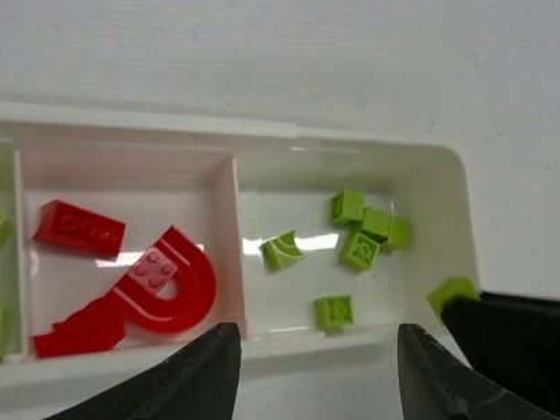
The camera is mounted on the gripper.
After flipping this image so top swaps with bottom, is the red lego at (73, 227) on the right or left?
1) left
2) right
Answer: 1)
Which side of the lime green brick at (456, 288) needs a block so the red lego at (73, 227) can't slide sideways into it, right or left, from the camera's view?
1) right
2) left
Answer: 2)
